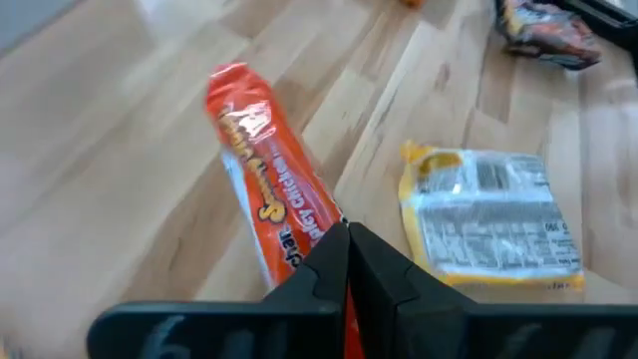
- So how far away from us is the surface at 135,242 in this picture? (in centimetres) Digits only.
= 19
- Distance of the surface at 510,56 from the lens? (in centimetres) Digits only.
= 41
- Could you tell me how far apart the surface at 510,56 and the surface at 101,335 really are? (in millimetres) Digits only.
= 491
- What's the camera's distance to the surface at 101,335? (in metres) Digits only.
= 0.04
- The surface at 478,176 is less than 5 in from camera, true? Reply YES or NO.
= NO
